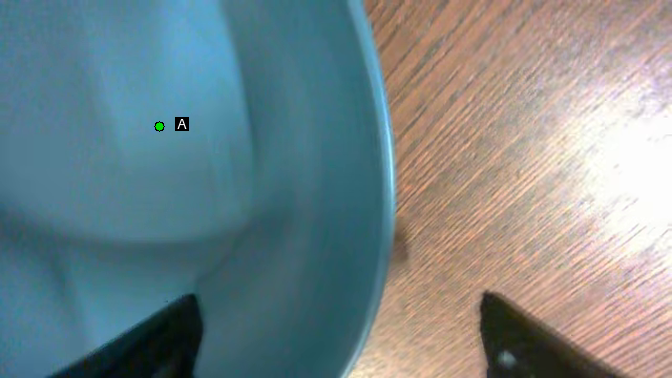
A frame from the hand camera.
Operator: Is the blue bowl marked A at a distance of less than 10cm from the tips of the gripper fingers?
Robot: yes
